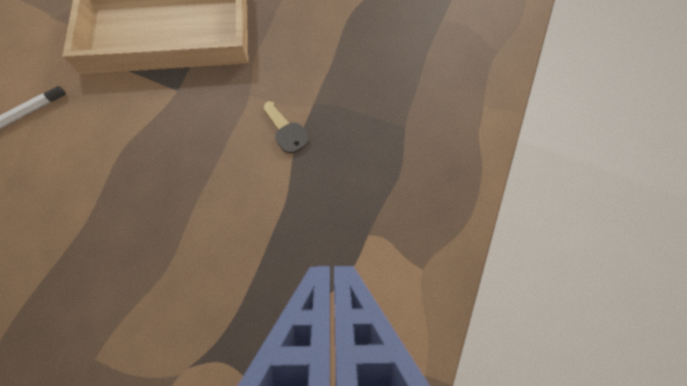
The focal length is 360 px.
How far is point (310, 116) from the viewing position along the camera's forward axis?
0.855ft

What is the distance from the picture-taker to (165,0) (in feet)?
0.950

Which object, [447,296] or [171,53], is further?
[171,53]

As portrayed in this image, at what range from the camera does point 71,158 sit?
0.242m

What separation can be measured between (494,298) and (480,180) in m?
1.019

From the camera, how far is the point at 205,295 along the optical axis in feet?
0.704

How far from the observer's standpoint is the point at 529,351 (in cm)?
108.0

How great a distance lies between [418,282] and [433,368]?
4.8 centimetres

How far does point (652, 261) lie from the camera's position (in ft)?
3.908

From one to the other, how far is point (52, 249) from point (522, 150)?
1388 millimetres

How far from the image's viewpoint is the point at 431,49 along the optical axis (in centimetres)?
28.6

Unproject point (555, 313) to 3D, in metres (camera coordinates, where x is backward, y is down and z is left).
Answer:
(-1.121, 0.375, -0.659)

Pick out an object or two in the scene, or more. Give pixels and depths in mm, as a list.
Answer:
- key (287,131): 252 mm
- pencil (16,113): 246 mm
- tray (155,27): 280 mm

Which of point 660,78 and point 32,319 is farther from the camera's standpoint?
point 660,78

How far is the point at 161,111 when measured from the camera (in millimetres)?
257

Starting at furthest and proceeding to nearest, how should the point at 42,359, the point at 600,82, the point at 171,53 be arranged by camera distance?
the point at 600,82 → the point at 171,53 → the point at 42,359

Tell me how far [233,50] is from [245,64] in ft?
0.051

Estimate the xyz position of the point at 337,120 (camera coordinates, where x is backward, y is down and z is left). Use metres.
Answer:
(-0.260, -0.052, 0.004)
